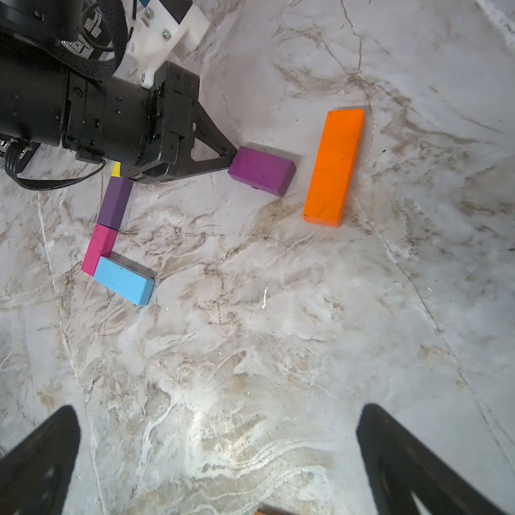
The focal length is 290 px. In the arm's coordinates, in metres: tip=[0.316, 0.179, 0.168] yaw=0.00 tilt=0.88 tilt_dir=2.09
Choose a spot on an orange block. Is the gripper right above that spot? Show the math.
Orange block: pixel (336, 162)
Going straight down, the gripper lands at: (323, 377)
Offset right in the image ≈ 0.027 m
Offset up in the image ≈ 0.153 m
Image right, in the arm's axes = (cos(yaw), sin(yaw)) = (cos(0.00), sin(0.00)) = (1.000, 0.000)
Image up, in the arm's axes = (-sin(yaw), cos(yaw)) = (0.000, 1.000)
Move = offset right · image right + offset up · image up = 0.027 · (1.000, 0.000) + 0.153 · (0.000, 1.000) = (0.027, 0.153) m
Goal = tip + move = (0.316, 0.179) + (0.027, 0.153) = (0.343, 0.332) m
Length of the move = √(0.027² + 0.153²) = 0.155 m
Lined up (within 0.02 m)? 0.155 ≥ 0.02, so no
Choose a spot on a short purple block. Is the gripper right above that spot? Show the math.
Short purple block: pixel (265, 170)
Going straight down, the gripper lands at: (323, 377)
Offset right in the image ≈ -0.033 m
Offset up in the image ≈ 0.163 m
Image right, in the arm's axes = (cos(yaw), sin(yaw)) = (cos(0.00), sin(0.00)) = (1.000, 0.000)
Image up, in the arm's axes = (-sin(yaw), cos(yaw)) = (0.000, 1.000)
Move = offset right · image right + offset up · image up = -0.033 · (1.000, 0.000) + 0.163 · (0.000, 1.000) = (-0.033, 0.163) m
Goal = tip + move = (0.316, 0.179) + (-0.033, 0.163) = (0.283, 0.342) m
Length of the move = √((-0.033)² + 0.163²) = 0.166 m
Lined up (within 0.02 m)? 0.166 ≥ 0.02, so no
